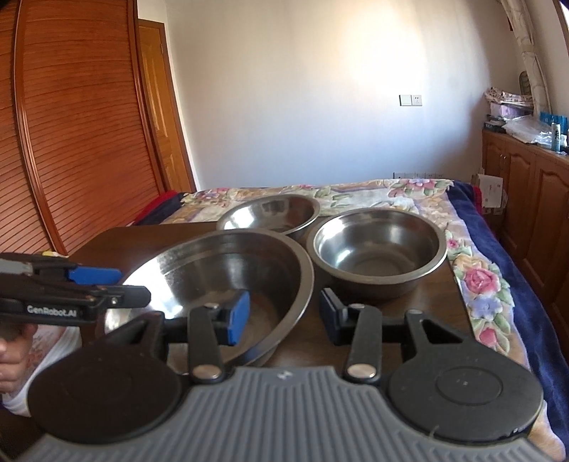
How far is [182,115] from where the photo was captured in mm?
2205

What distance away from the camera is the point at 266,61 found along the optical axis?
5.869ft

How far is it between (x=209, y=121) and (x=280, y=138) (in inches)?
27.24

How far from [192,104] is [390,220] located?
2.416 m

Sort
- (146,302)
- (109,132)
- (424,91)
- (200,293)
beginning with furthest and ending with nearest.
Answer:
(424,91) → (109,132) → (200,293) → (146,302)

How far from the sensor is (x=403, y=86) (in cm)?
159.6

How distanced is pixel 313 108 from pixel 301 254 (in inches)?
77.37

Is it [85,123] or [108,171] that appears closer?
[85,123]

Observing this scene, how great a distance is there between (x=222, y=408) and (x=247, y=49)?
233.8 cm

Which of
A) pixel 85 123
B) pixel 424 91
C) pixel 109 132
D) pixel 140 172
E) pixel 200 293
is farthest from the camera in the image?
pixel 424 91

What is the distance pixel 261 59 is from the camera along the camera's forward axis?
179.1 cm

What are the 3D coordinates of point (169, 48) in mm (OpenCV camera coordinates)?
(-1125, -1780, 1891)

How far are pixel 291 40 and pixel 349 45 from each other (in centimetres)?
44.9

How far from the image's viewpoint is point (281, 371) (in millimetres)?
56

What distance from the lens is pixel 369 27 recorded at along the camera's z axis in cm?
144.3

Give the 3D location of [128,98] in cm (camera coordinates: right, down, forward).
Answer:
(-81.6, -69.8, 106.2)

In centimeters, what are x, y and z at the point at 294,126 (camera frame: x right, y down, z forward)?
(6.7, -85.5, 200.0)

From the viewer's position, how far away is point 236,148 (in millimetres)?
2223

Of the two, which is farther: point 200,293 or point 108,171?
point 108,171

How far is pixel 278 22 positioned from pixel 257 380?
90.45 inches

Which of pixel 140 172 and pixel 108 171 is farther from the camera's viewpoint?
pixel 140 172

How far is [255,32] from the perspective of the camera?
1681 mm

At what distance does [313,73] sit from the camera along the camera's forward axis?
175.0 centimetres
